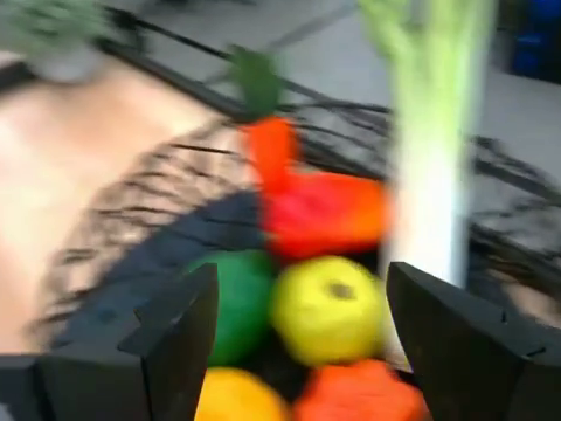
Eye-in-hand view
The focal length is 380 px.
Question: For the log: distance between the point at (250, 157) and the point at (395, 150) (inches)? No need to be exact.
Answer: 4 inches.

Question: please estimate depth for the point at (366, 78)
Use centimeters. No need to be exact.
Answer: 202 centimeters.

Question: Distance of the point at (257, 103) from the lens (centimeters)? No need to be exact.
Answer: 29 centimeters.

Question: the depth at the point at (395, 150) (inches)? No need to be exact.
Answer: 10 inches.

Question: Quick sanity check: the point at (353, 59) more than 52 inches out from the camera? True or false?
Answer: True.

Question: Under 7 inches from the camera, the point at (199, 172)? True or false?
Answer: False.

